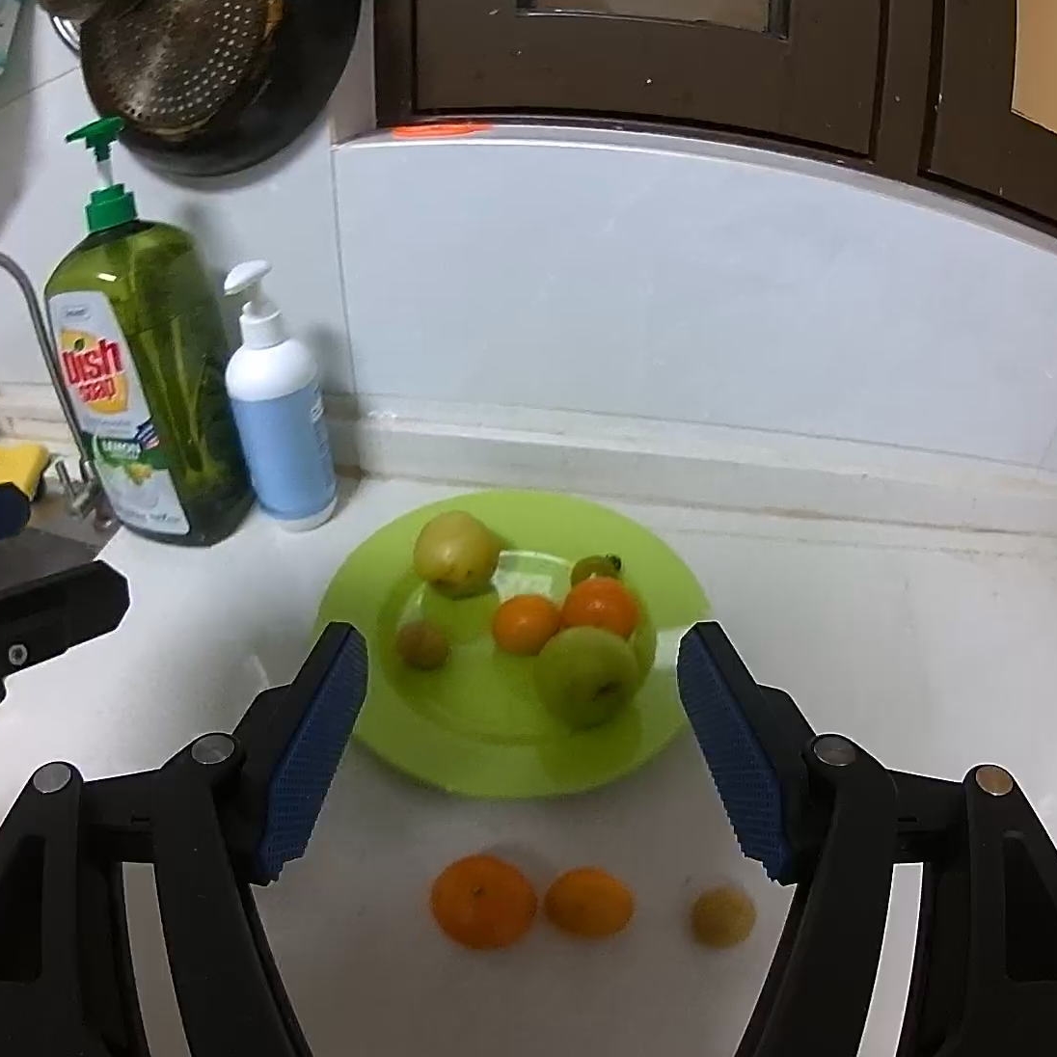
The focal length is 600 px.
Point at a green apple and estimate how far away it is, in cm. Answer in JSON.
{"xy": [586, 671], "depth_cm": 26.1}
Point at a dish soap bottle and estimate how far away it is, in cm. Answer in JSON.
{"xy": [130, 301], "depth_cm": 27.6}
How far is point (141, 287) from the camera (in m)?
0.278
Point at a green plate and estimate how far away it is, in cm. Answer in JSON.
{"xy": [468, 727], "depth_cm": 27.6}
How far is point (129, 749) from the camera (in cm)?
24.8
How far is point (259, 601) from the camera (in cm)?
34.8
